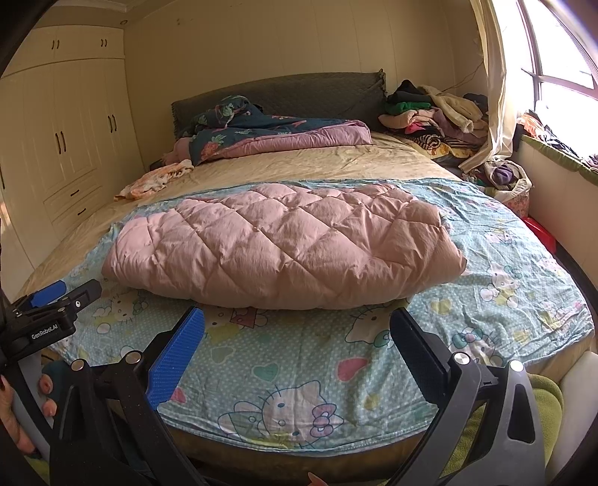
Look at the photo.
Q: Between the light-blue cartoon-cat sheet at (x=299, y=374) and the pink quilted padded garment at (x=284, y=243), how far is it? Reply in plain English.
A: Looks like 16 centimeters.
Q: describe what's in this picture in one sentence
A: A folded pink quilted item lies on a light-blue cartoon-cat sheet in a bedroom, with white wardrobes on the left, piled clothes by the window and a black gripper in front.
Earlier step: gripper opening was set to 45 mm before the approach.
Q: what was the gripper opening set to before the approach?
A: 45 mm
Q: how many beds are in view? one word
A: One
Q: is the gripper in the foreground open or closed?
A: It's open.
